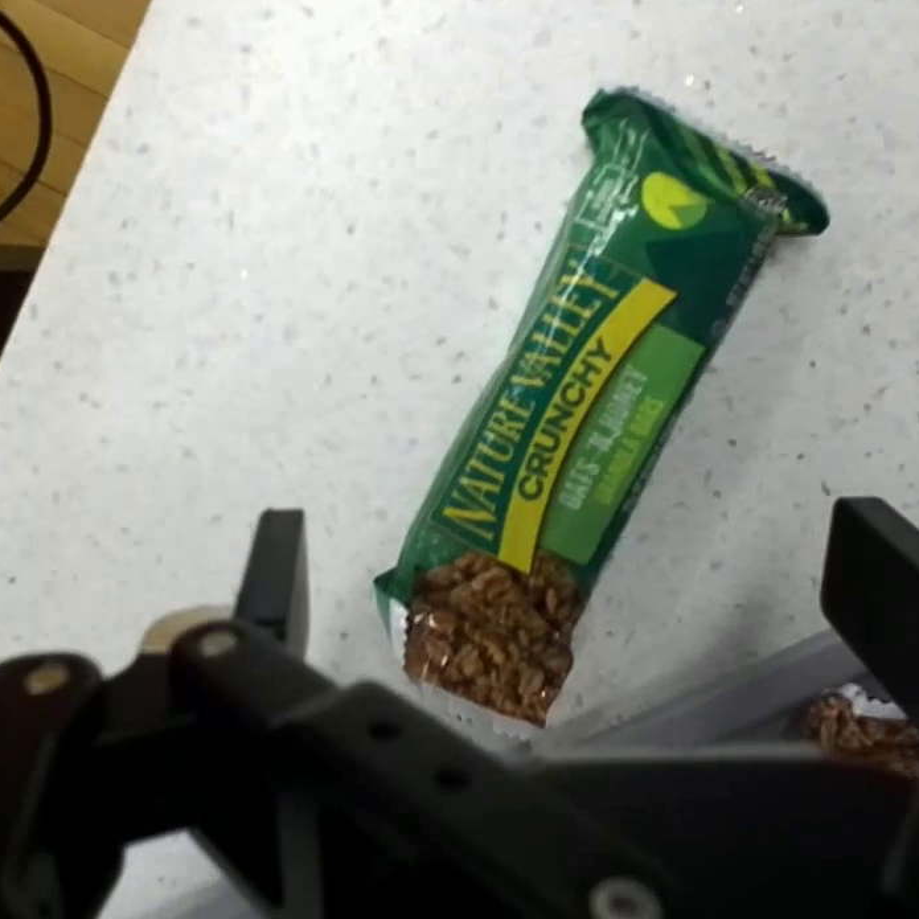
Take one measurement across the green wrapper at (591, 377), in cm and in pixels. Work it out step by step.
Physical size ≈ 13.2 cm
Edges: (426, 683), (719, 142)
Apparent size = √((719 - 426)² + (683 - 142)²) = 615 px
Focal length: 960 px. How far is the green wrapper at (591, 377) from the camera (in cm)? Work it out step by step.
Depth = focal length × physical size / apparent size = 960 × 13.2 / 615 = 20.6 cm
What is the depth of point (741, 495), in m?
0.226
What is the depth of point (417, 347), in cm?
22.7
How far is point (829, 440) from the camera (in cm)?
22.3
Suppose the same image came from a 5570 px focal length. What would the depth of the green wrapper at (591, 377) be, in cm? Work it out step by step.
Depth = focal length × physical size / apparent size = 5570 × 13.2 / 615 = 119.6 cm
